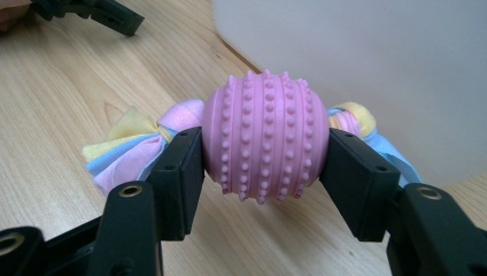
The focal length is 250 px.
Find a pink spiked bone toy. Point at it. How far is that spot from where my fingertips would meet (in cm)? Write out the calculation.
Where the fingertips would meet: pixel (262, 152), depth ~ 11.2 cm
Pink spiked bone toy: pixel (264, 116), depth ~ 8.8 cm
Ahead = object depth - fingertip depth = 8.8 - 11.2 = -2.4 cm
Right of the fingertips ~ -0.1 cm
Down from the fingertips ~ -1.4 cm
Total distance = sqrt(ahead**2 + right**2 + down**2) = sqrt((-2.4)**2 + (-0.1)**2 + (-1.4)**2) = 2.8 cm
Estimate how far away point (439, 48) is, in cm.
10.8
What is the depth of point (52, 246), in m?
0.06
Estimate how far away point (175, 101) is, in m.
0.21
